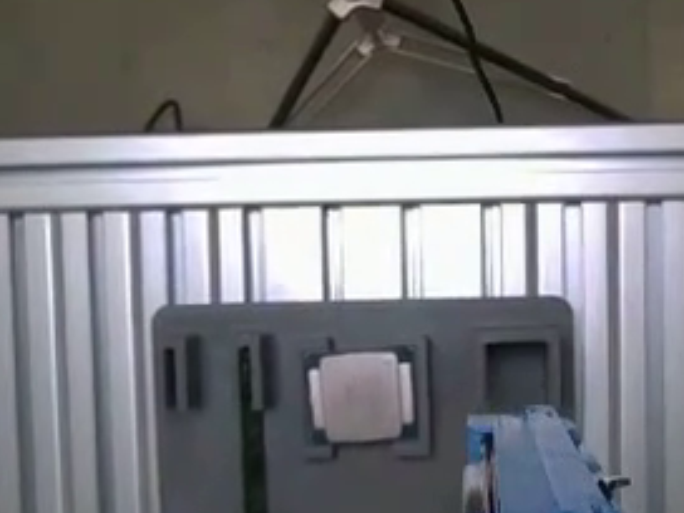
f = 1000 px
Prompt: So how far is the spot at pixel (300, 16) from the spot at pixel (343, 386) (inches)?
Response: 37.1 inches

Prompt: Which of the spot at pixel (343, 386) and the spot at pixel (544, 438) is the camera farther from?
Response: the spot at pixel (343, 386)

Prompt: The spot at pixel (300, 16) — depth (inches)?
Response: 52.6 inches

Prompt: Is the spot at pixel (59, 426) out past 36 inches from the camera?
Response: no

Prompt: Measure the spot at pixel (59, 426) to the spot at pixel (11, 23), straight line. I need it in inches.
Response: 39.4 inches

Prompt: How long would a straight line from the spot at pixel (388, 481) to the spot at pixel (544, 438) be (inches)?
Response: 11.5 inches

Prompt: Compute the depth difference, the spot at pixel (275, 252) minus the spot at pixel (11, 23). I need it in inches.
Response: -35.0 inches

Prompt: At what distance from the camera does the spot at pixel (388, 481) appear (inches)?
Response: 18.9 inches

